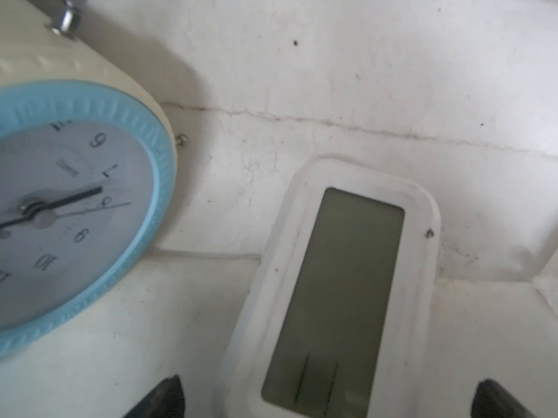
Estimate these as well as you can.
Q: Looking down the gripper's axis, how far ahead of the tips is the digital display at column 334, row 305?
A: 0.013 meters
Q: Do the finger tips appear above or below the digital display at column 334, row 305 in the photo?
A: below
